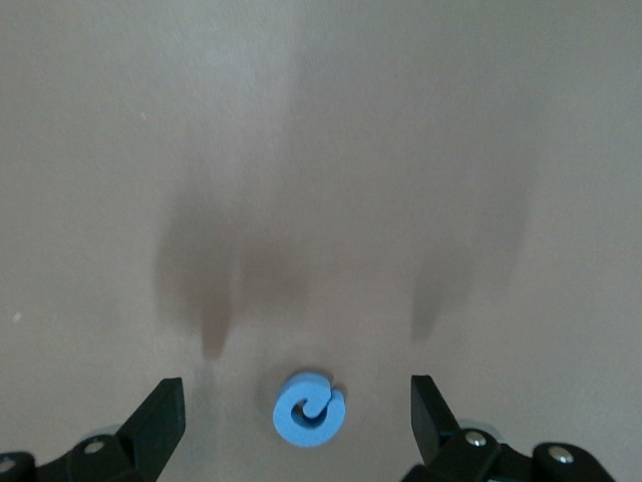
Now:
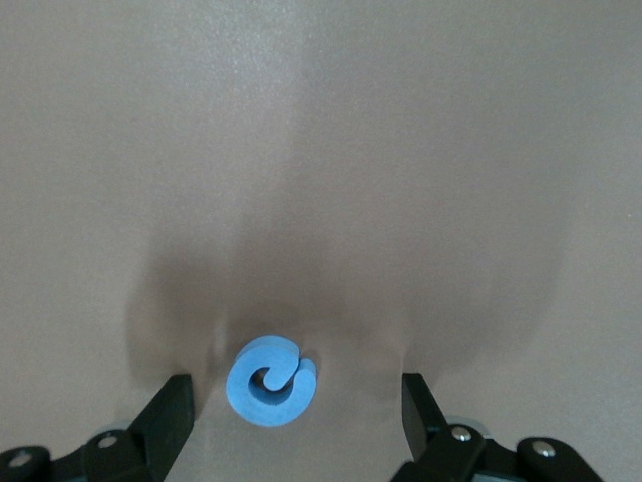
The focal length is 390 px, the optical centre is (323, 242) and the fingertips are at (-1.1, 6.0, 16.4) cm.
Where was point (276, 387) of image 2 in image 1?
[314, 415]
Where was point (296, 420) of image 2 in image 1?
[329, 440]
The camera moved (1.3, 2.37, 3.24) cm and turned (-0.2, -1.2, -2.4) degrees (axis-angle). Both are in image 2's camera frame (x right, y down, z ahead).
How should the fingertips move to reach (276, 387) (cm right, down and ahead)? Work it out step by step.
Match in image 1: (314, 415)
Lens distortion: small
Without the rotation = (314, 415) rotated by (0.2, 1.2, 2.4) degrees = (315, 413)
Shift in x = 315 − 276 = 39 px
Pixels from centre = 315 − 323 = -8 px
Depth = (focal length × move right − pixels from centre × move ahead) / shift = (390 × 1.3 − (-8) × 3.24) / 39 = (507 − (-25.92)) / 39 = 532.92 / 39 = 13.7 cm
Right of the camera = (x − centre x) × depth / focal length = (276 − 323) × 13.7 / 390 = -1.7 cm
Down from the camera = (y − centre y) × depth / focal length = (387 − 242) × 13.7 / 390 = 5.1 cm
From the fingertips = (right, down, depth) − fingertips = (-1.7, 5.1, 13.7) − (-1.1, 6.0, 16.4) = (-0.6, -0.9, -2.7) cm
Would closing now pinch that exact spot? maybe
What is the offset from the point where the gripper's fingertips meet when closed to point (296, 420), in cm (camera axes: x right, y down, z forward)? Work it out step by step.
Match in image 1: (329, 440)
Lens distortion: small
Without the rotation = (329, 440) rotated by (0.2, 1.2, 2.4) degrees = (329, 439)
Shift in x = 329 − 296 = 33 px
Pixels from centre = 329 − 323 = 6 px
Depth = (focal length × move right − pixels from centre × move ahead) / shift = (390 × 1.3 − 6 × 3.24) / 33 = (507 − 19.44) / 33 = 487.56 / 33 = 14.8 cm
Right of the camera = (x − centre x) × depth / focal length = (296 − 323) × 14.8 / 390 = -1.0 cm
Down from the camera = (y − centre y) × depth / focal length = (420 − 242) × 14.8 / 390 = 6.8 cm
From the fingertips = (right, down, depth) − fingertips = (-1.0, 6.8, 14.8) − (-1.1, 6.0, 16.4) = (0.1, 0.8, -1.6) cm
Would closing now pinch that exact spot? yes
